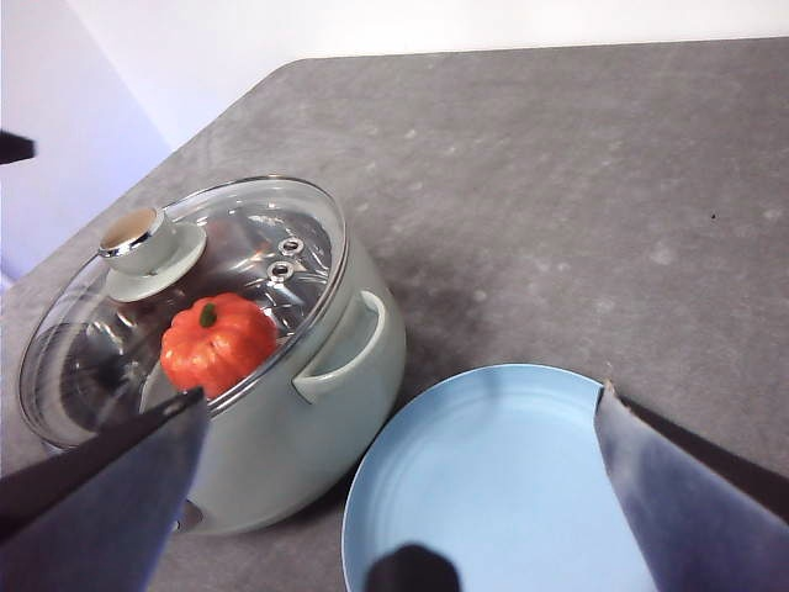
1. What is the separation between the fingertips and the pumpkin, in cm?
28.3 centimetres
